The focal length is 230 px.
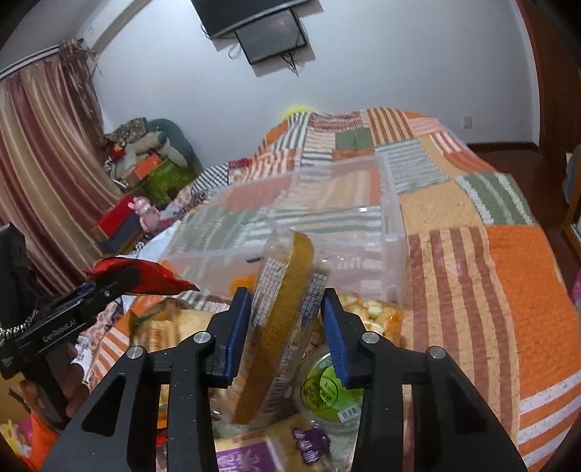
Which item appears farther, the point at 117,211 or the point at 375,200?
the point at 117,211

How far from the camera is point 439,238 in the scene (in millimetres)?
197

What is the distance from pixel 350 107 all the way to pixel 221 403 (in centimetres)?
160.6

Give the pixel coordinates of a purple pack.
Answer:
[268, 456]

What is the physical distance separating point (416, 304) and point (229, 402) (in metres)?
0.16

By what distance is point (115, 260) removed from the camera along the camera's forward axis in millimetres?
149

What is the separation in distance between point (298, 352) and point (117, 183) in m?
1.98

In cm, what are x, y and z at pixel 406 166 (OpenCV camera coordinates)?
(24.3, -14.5, 41.9)

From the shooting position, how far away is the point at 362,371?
0.06 meters

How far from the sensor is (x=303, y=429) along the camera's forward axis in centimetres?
9.8

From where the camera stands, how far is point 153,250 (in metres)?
0.74

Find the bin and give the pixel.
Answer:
[390,224]

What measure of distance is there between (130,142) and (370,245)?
204.1 centimetres

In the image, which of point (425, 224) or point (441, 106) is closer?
point (425, 224)

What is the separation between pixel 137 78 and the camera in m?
1.22

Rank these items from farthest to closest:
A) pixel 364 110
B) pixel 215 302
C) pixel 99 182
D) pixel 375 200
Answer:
1. pixel 99 182
2. pixel 364 110
3. pixel 375 200
4. pixel 215 302

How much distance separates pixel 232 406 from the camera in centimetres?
8.8

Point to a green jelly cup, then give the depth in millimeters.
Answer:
(327,386), 95 millimeters

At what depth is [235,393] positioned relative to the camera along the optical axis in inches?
3.48

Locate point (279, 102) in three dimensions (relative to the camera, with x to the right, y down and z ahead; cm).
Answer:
(-6.6, -90.3, 136.0)
